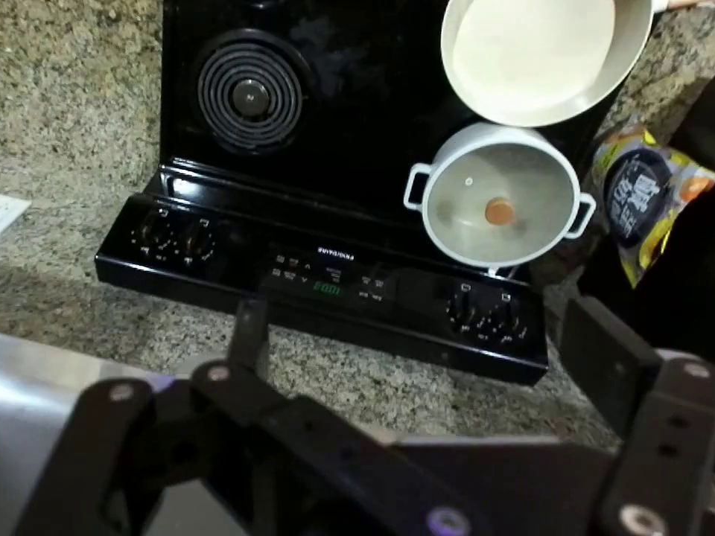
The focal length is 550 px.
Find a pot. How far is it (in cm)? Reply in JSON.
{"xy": [503, 198], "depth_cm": 90.2}
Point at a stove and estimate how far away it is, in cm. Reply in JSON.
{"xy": [310, 103], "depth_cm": 93.5}
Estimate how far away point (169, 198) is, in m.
0.980
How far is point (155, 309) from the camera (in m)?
0.883
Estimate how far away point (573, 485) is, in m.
0.087
